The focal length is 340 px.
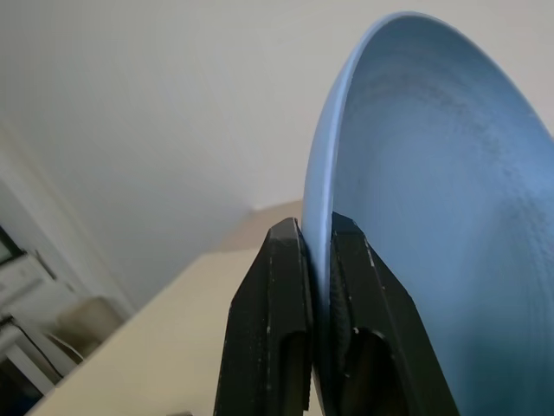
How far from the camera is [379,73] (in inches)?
5.02

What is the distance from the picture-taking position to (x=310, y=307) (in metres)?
0.06

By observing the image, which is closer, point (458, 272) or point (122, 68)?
point (458, 272)

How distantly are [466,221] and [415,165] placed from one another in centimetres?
4.9

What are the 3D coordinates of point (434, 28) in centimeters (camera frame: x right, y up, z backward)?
(6.5, 7.2, -13.6)

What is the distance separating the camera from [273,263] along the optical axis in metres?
0.07

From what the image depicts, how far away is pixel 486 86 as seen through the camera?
17.2 cm

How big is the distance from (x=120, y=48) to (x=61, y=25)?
182 mm

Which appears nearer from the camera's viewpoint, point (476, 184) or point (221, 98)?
point (476, 184)

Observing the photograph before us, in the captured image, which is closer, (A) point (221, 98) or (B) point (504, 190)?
(B) point (504, 190)

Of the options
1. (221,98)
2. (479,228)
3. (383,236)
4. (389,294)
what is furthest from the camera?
(221,98)

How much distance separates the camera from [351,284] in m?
0.07

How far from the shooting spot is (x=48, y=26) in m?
0.86

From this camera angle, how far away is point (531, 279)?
0.590ft

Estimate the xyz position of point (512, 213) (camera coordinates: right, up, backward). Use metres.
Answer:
(0.133, -0.003, -0.188)

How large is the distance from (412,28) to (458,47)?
4.0cm

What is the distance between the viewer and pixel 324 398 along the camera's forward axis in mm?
69

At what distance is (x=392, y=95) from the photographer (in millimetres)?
138

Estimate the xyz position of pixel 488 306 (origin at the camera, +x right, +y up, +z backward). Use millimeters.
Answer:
(107, -49, -169)

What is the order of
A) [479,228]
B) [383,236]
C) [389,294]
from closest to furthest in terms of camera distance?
[389,294]
[383,236]
[479,228]

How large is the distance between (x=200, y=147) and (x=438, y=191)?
0.75 m

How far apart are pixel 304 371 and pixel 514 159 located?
18.8cm

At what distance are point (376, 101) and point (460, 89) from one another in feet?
0.22
